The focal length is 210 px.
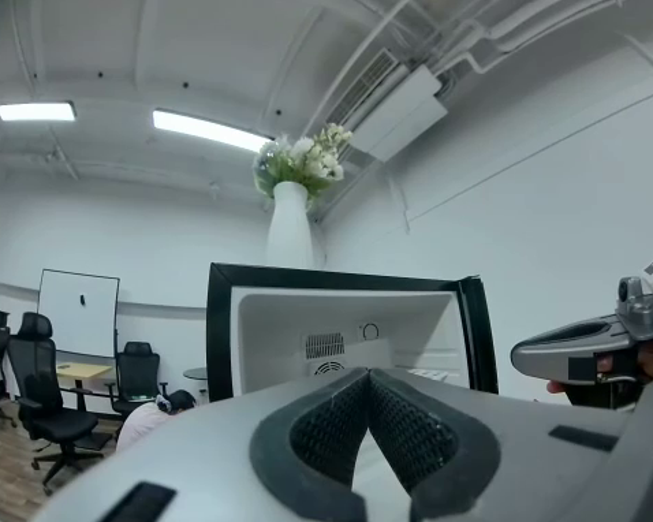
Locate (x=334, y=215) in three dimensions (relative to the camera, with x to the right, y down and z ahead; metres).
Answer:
(0.113, -0.758, 3.382)

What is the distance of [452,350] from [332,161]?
49.6 cm

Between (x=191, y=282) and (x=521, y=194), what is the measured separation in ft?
11.78

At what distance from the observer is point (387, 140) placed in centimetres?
184.7

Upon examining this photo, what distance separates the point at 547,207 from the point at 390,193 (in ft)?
5.37

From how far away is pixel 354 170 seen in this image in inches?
106.52

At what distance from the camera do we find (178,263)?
2.53 m

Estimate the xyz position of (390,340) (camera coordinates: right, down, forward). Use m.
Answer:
(0.155, 0.202, 0.478)

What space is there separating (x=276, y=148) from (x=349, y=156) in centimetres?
236.4

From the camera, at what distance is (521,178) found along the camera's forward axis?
42.15 inches

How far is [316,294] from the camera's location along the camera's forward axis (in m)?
0.23

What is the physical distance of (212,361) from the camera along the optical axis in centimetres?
16.4

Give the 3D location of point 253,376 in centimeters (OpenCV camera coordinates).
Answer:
(-13.8, 20.5, 34.2)

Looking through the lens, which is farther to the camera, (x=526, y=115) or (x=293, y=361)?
(x=526, y=115)

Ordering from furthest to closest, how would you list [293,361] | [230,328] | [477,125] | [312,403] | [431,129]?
1. [431,129]
2. [477,125]
3. [293,361]
4. [230,328]
5. [312,403]

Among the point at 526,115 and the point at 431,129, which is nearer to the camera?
the point at 526,115

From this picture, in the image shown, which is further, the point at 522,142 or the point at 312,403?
the point at 522,142

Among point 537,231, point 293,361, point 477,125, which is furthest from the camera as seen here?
point 477,125

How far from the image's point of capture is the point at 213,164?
2.63 m

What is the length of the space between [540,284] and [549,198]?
2.020ft

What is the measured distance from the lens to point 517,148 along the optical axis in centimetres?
108.8

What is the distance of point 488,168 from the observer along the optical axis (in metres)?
1.30

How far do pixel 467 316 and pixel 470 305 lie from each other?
0.87 inches
